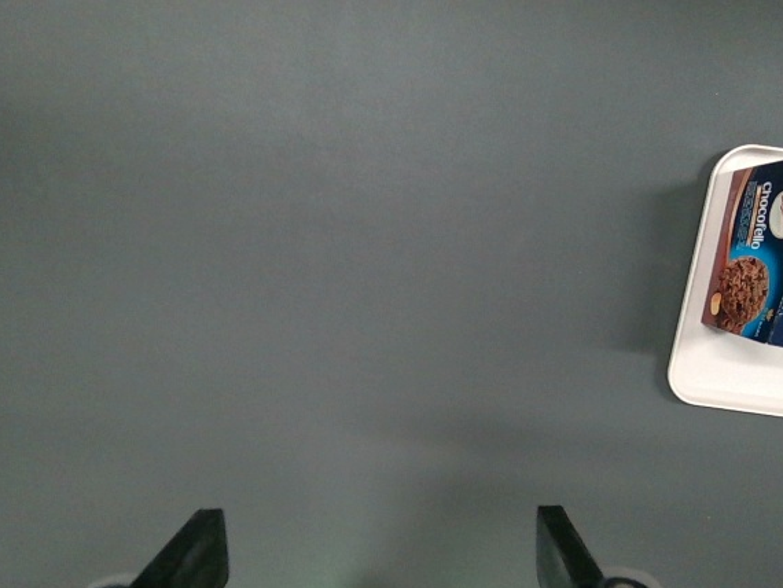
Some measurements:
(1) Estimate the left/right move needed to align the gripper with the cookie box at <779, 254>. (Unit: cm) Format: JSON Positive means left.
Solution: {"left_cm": -30.9}
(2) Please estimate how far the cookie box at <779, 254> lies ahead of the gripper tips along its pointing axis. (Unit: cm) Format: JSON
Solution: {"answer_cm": 28.0}
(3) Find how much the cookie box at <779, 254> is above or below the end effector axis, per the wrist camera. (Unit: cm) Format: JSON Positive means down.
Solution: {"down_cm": -7.3}
